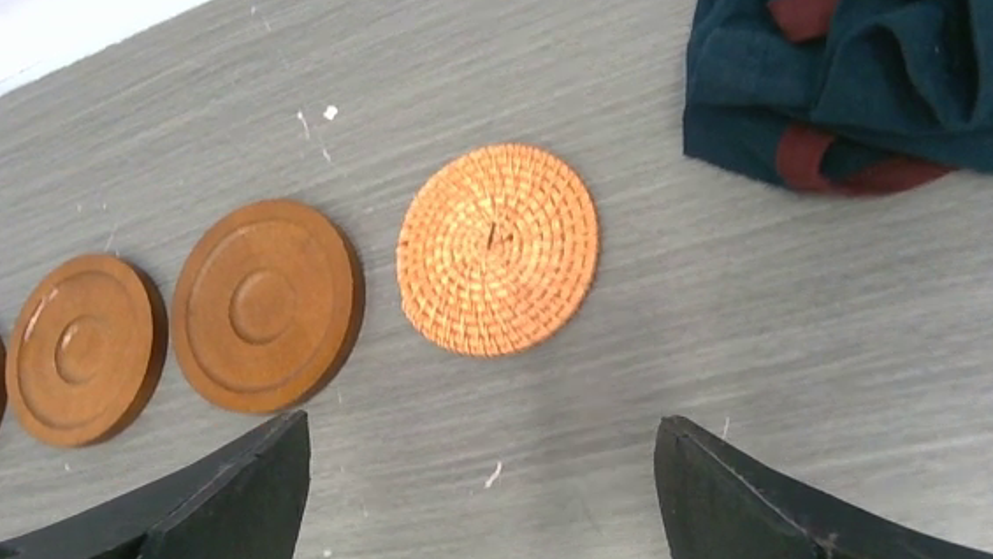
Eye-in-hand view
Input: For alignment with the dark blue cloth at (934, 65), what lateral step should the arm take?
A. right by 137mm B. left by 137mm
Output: A. right by 137mm
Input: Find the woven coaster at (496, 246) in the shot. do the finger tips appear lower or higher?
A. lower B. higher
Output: A. lower
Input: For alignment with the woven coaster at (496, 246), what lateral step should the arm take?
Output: Right by 5mm
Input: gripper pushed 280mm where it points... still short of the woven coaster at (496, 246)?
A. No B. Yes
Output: A. No
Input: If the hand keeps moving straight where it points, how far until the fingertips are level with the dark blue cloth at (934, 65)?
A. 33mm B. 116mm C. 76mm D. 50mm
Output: B. 116mm
